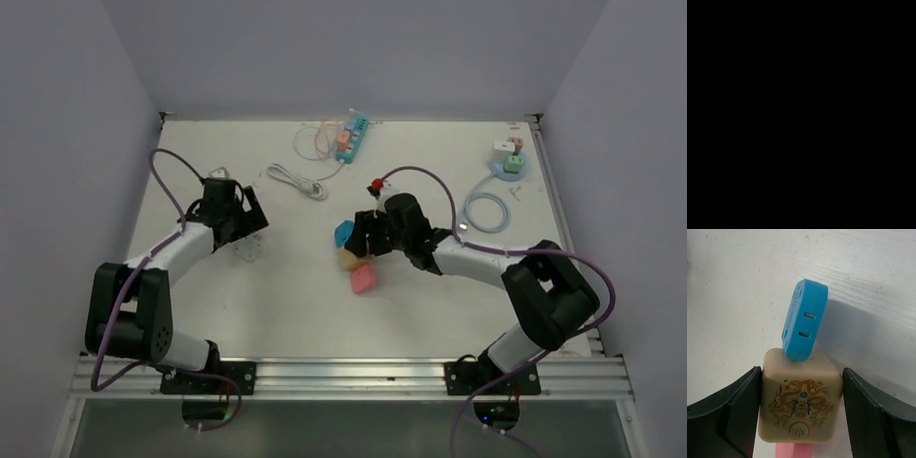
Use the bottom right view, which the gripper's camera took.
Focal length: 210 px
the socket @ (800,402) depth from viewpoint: 5.2 in
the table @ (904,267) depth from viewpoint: 6.5 in
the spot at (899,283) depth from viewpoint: 6.6 in
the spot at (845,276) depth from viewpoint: 7.4 in
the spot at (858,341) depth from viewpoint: 7.2 in
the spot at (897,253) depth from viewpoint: 6.6 in
